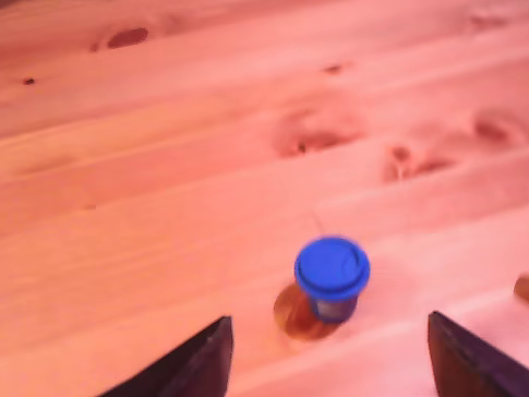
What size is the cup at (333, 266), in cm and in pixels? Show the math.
Real span ~ 4.2 cm
Endpoints: (313, 311), (346, 239)
Apparent span = sqrt((346 - 313)**2 + (311 - 239)**2) = 79 px
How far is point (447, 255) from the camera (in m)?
0.287
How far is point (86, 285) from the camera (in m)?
0.287
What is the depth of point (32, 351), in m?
0.263
